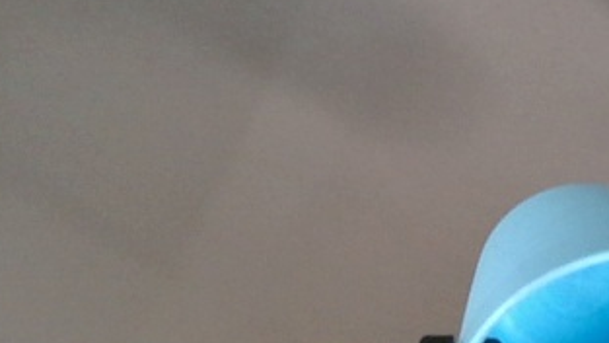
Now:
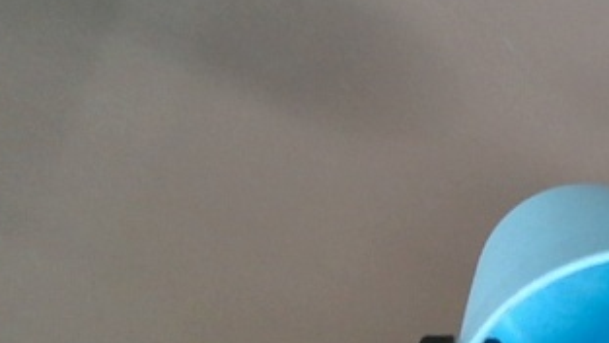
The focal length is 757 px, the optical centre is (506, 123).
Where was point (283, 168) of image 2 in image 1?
[402, 280]
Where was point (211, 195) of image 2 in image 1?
[328, 300]
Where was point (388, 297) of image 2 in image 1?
out of view
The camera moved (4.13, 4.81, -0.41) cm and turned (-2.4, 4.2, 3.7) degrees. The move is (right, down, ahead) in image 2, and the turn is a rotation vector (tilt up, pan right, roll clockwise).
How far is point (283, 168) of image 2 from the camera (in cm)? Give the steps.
Match in image 1: (402, 280)
Lens distortion: small
Corrected for the turn = (402, 280) rotated by (2.4, -4.2, -3.7) degrees = (355, 257)
Shift in y = 257 - 168 = 89 px
Pixels from centre = 257 - 123 = 134 px
Depth = (focal length × move down - pixels from centre × move ahead) / shift = (757 × 4.81 - 134 × (-0.41)) / 89 = (3641.17 - (-54.94)) / 89 = 3696.11 / 89 = 41.5 cm
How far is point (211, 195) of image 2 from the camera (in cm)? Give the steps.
Match in image 1: (328, 300)
Lens distortion: small
Corrected for the turn = (328, 300) rotated by (2.4, -4.2, -3.7) degrees = (281, 283)
Shift in y = 283 - 195 = 88 px
Pixels from centre = 283 - 123 = 160 px
Depth = (focal length × move down - pixels from centre × move ahead) / shift = (757 × 4.81 - 160 × (-0.41)) / 88 = (3641.17 - (-65.6)) / 88 = 3706.77 / 88 = 42.1 cm
